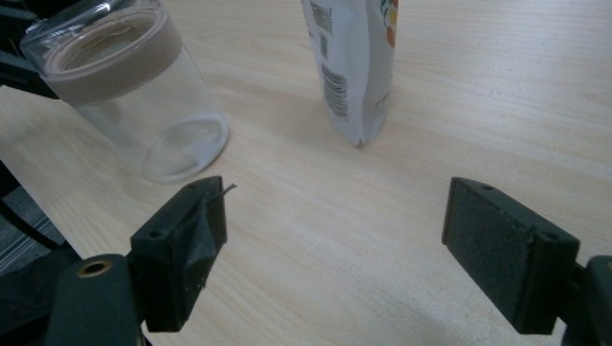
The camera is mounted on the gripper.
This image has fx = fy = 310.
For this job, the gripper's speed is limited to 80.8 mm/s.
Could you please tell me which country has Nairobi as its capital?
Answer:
Kenya
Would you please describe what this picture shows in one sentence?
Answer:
Two dark gripper jaws are open above a light wood-grain table, with a tilted clear container on the left and a white package with printed codes near the top.
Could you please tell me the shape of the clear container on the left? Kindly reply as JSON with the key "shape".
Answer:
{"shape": "cylindrical"}
How far back from the lens is the spot at pixel (176,255)? Answer in cm. Answer in JSON.
Answer:
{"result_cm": 6.9}
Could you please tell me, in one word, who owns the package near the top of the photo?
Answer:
Unknown
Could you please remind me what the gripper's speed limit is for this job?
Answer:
80.8 mm/s
